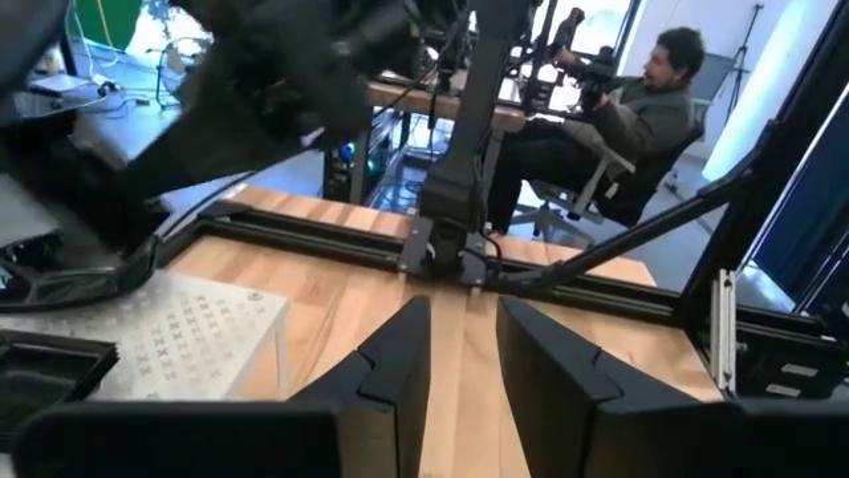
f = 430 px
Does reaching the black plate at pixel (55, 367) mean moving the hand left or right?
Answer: Left, I think.
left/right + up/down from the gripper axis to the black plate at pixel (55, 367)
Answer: You'd move 20.7 centimetres left and 8.3 centimetres down.
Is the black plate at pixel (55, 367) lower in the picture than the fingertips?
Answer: Yes.
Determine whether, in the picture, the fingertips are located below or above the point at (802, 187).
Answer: The fingertips appear below the point at (802, 187) in the picture.
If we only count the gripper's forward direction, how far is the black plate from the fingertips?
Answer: Close to 9.1 centimetres.
